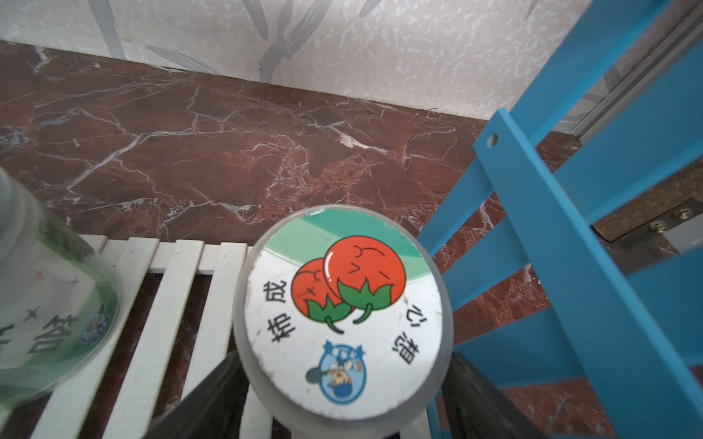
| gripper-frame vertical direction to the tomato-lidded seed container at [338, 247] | up |
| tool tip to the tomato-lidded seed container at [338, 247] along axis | 2 cm |
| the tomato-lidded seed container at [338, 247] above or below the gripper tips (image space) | above |
